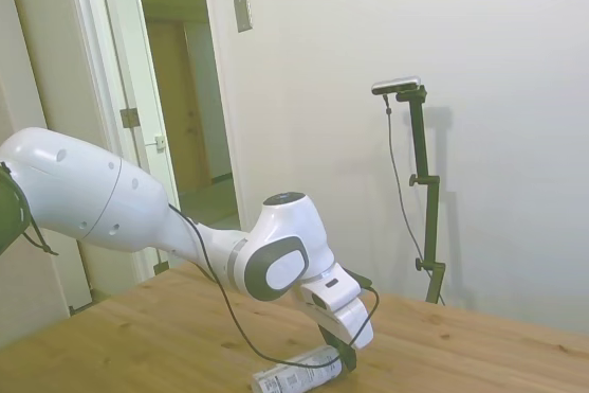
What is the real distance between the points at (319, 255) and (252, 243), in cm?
11.8
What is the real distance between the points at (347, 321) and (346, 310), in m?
0.016
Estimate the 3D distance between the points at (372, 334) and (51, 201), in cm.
48.6
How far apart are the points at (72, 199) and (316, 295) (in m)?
0.378
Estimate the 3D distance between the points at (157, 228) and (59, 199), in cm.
11.3
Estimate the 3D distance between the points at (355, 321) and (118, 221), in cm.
37.8
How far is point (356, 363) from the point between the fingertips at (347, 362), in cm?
2.6
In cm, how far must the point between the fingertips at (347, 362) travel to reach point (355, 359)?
3.3
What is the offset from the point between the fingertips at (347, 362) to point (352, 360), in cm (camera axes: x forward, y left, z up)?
-3.1, -0.3, 1.5
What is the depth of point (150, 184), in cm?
48.6
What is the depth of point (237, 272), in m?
0.597
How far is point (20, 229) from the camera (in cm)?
39.2
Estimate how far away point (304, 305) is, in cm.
76.4
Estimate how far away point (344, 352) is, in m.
0.718
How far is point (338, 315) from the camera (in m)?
0.627
